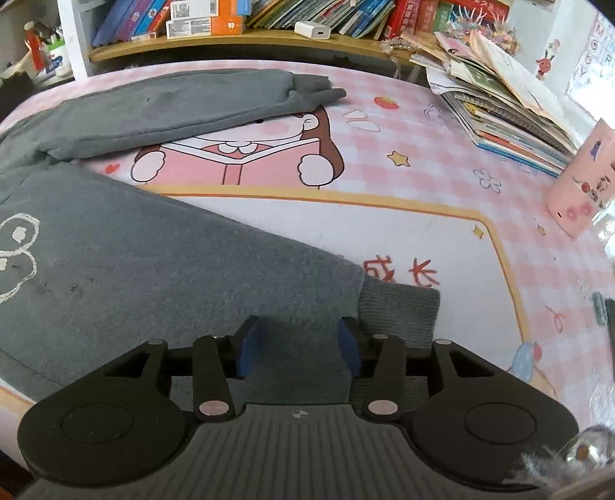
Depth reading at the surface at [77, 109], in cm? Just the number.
29.3
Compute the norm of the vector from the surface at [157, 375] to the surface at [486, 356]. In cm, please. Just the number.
21.1
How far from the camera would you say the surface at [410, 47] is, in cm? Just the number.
40.1
